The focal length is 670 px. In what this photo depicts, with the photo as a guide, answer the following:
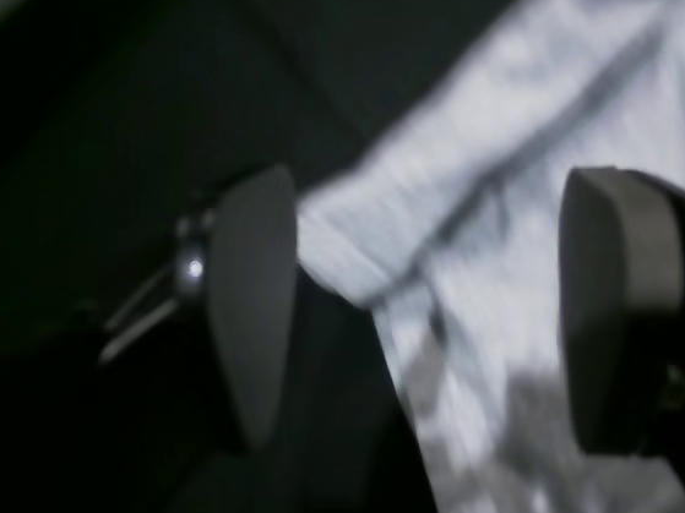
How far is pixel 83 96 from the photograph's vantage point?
1.553ft

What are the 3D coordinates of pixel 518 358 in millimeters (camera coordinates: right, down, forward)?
(69, 40, 251)

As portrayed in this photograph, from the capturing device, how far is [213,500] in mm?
315

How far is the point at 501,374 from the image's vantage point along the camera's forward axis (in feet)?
0.830

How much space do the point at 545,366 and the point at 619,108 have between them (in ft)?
0.359

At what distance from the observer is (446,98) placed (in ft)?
1.000

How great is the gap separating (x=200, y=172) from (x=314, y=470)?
0.182 metres

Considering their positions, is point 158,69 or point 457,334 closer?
point 457,334

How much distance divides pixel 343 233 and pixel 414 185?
42 mm

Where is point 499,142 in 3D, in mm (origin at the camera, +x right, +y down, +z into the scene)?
(69, -50, 284)

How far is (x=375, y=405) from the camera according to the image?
28.4cm

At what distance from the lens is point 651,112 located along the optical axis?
9.86 inches

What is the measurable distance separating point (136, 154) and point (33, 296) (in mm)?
106

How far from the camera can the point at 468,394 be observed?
0.259m

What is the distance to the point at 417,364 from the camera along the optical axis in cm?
27.8

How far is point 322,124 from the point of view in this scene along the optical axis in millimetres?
348

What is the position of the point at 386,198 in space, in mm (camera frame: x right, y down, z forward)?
(21, -26, 308)

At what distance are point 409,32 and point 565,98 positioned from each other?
9.7cm

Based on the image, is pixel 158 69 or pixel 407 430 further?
pixel 158 69

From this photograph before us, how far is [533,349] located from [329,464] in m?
0.103
